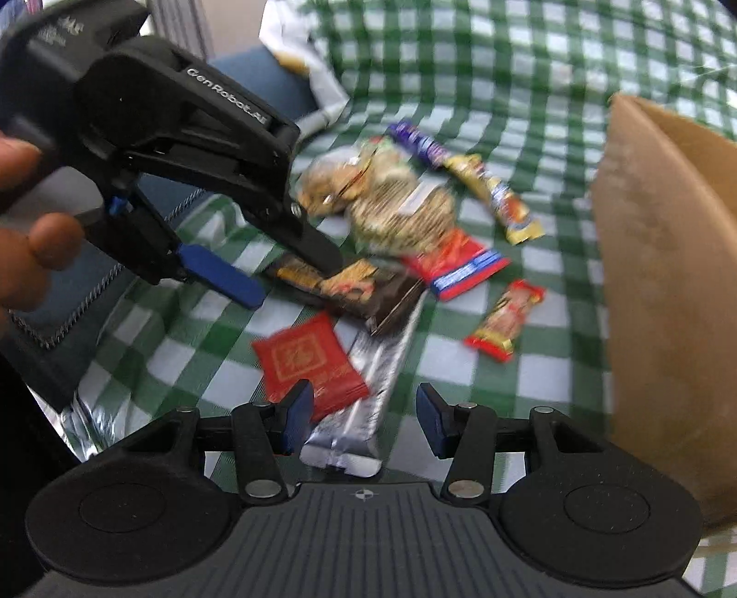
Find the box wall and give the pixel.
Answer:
(663, 257)

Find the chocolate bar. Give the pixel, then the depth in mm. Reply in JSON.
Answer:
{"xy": [359, 289], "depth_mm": 230}

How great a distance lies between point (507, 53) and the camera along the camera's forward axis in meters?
0.38

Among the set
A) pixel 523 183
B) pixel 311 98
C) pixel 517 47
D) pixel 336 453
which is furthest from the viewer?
pixel 311 98

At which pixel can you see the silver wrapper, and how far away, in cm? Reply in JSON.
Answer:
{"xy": [370, 418], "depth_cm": 17.7}

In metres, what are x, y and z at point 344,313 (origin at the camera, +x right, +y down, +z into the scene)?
(-0.013, 0.005, 0.236)

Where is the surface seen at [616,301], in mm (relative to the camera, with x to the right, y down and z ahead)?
(179, -4, 197)

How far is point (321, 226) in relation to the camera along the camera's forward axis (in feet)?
1.04

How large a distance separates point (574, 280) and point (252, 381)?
0.826 ft

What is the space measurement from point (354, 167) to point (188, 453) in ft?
0.90

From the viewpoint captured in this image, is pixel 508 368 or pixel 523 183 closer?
pixel 508 368

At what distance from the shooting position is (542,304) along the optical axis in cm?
22.8

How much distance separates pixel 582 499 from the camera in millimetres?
46

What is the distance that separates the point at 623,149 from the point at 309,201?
11.54 inches

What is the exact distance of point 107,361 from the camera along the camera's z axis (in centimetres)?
20.4

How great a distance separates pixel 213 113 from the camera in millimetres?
84

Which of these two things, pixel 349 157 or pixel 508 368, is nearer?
pixel 508 368

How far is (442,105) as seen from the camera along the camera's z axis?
494mm

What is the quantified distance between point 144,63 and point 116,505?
4.29 inches

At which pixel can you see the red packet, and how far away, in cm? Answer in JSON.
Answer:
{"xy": [308, 363], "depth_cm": 20.0}

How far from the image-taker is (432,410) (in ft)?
0.34
